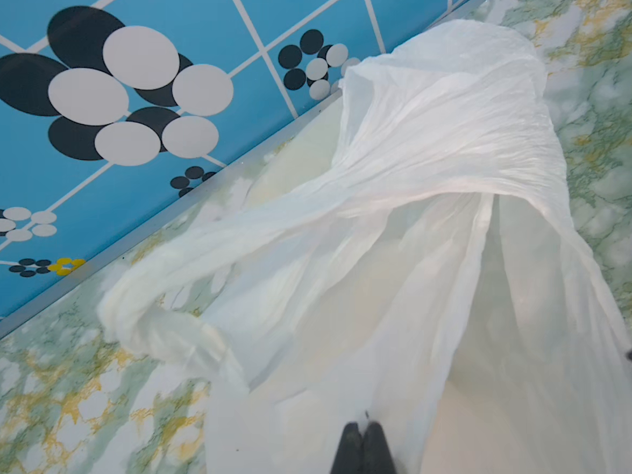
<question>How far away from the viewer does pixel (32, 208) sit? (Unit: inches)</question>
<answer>16.1 in from the camera.</answer>
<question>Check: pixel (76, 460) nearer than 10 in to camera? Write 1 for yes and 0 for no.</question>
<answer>0</answer>
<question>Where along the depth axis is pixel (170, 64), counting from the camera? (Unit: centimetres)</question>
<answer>The depth is 33.4 cm.</answer>
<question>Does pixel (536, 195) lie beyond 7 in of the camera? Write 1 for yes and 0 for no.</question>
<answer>0</answer>
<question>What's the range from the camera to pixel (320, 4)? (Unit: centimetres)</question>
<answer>Roughly 33.2 cm from the viewpoint.</answer>
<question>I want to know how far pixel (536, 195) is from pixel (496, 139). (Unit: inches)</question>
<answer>~1.0 in</answer>
